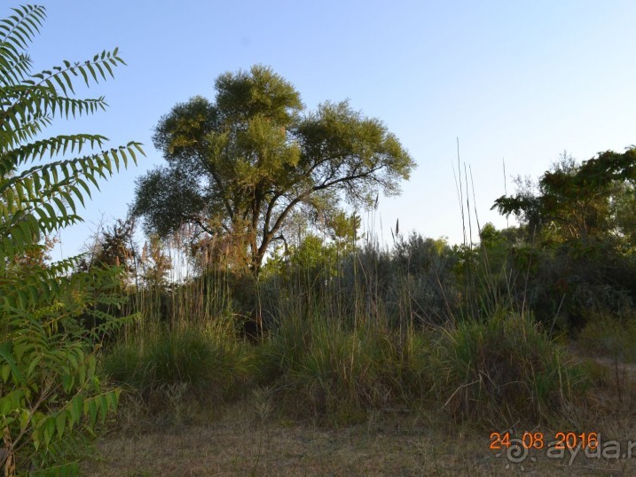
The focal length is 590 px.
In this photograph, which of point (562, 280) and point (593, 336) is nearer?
point (593, 336)

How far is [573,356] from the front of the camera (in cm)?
501

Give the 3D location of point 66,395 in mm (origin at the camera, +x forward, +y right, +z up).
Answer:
(4504, -1930, -1206)

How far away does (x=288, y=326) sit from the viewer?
5.97 metres

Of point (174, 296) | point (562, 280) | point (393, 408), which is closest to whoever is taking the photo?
point (393, 408)

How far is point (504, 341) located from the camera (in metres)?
4.45

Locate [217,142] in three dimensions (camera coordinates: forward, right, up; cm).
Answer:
(2021, -343, 329)

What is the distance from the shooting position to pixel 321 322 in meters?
5.72

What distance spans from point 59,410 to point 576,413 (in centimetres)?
338

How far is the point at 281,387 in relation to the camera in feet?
17.8

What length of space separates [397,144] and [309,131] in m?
3.33

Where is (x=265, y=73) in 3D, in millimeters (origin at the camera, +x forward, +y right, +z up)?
(22298, -1977, 6239)

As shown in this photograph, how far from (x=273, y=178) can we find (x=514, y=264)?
42.0 feet

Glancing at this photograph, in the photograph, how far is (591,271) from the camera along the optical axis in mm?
10062

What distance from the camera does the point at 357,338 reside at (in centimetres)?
537

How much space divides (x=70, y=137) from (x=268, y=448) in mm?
2641

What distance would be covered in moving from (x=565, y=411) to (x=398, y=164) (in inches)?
709

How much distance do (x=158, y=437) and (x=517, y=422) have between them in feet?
8.93

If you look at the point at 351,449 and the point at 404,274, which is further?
the point at 404,274

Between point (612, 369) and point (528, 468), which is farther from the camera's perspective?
point (612, 369)

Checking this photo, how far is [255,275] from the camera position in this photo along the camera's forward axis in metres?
12.0

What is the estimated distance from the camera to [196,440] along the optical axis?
14.9ft

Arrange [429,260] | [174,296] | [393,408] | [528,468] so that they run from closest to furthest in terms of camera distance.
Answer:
[528,468] < [393,408] < [174,296] < [429,260]
